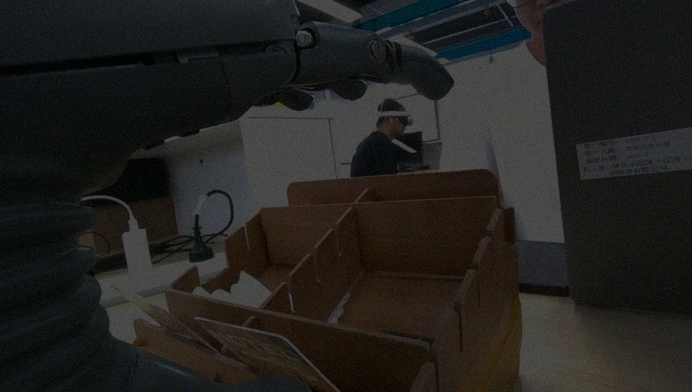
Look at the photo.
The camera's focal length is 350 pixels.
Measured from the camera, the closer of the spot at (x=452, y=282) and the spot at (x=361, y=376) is the spot at (x=361, y=376).
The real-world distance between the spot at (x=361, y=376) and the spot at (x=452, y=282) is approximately 9.3cm.
